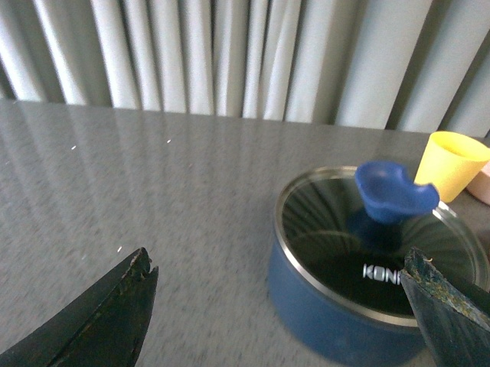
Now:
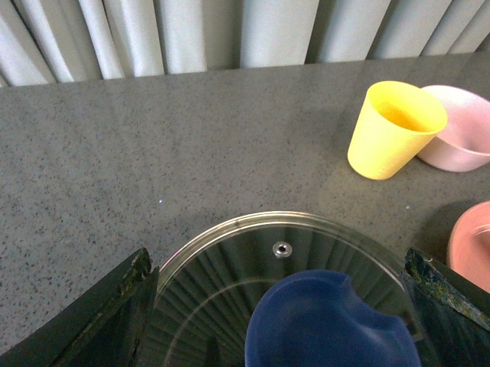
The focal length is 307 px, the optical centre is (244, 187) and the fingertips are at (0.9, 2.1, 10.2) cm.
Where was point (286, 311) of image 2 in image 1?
[373, 176]
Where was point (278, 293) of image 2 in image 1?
[363, 167]
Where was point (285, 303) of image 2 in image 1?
[368, 172]
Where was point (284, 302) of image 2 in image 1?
[368, 171]
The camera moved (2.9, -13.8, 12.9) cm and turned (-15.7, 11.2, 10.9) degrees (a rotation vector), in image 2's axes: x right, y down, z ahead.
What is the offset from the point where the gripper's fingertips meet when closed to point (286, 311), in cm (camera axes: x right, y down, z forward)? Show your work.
Match in image 1: (373, 176)
Lens distortion: small
Without the rotation = (373, 176) rotated by (15.7, -11.2, -10.9) degrees = (300, 73)
Shift in y = 73 − 311 = -238 px
Pixels from centre = 73 − 187 = -114 px
Depth = (focal length × move down − pixels from centre × move ahead) / shift = (307 × (-13.8) − (-114) × 12.9) / (-238) = (-4236.6 − (-1470.6)) / (-238) = -2766 / (-238) = 11.6 cm
Right of the camera = (x − centre x) × depth / focal length = (286 − 244) × 11.6 / 307 = 1.6 cm
Down from the camera = (y − centre y) × depth / focal length = (311 − 187) × 11.6 / 307 = 4.7 cm
Offset = (right, down, depth) − fingertips = (1.6, 4.7, 11.6) − (0.9, 2.1, 10.2) = (0.7, 2.6, 1.4) cm
If I closed now, would that point be between the fingertips? no
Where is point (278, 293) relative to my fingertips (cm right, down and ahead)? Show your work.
Match in image 1: (363, 167)
Lens distortion: small
Without the rotation = (363, 167) rotated by (15.7, -11.2, -10.9) degrees = (289, 65)
Shift in y = 65 − 293 = -228 px
Pixels from centre = 65 − 187 = -122 px
Depth = (focal length × move down − pixels from centre × move ahead) / shift = (307 × (-13.8) − (-122) × 12.9) / (-228) = (-4236.6 − (-1573.8)) / (-228) = -2662.8 / (-228) = 11.7 cm
Right of the camera = (x − centre x) × depth / focal length = (278 − 244) × 11.7 / 307 = 1.3 cm
Down from the camera = (y − centre y) × depth / focal length = (293 − 187) × 11.7 / 307 = 4.0 cm
Offset = (right, down, depth) − fingertips = (1.3, 4.0, 11.7) − (0.9, 2.1, 10.2) = (0.4, 1.9, 1.5) cm
If I closed now, would that point be between the fingertips? no
